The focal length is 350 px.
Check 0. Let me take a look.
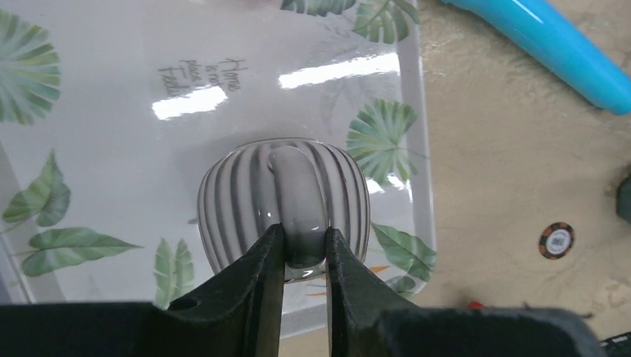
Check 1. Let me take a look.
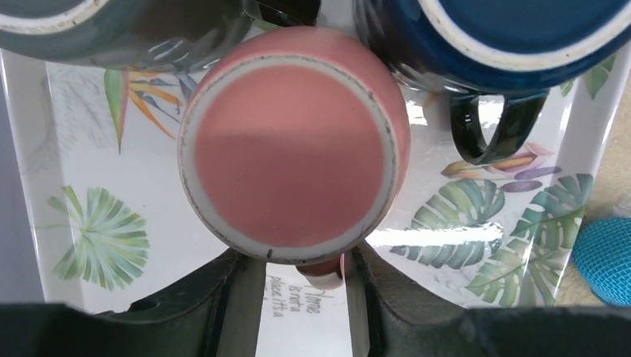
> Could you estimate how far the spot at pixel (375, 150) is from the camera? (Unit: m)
0.085 m
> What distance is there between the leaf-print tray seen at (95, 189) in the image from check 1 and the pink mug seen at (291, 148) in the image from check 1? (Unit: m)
0.180 m
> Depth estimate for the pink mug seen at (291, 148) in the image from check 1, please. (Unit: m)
0.086 m
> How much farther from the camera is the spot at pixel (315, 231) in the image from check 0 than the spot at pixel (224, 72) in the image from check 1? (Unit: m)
0.065 m
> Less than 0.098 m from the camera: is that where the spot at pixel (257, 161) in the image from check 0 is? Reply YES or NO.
NO
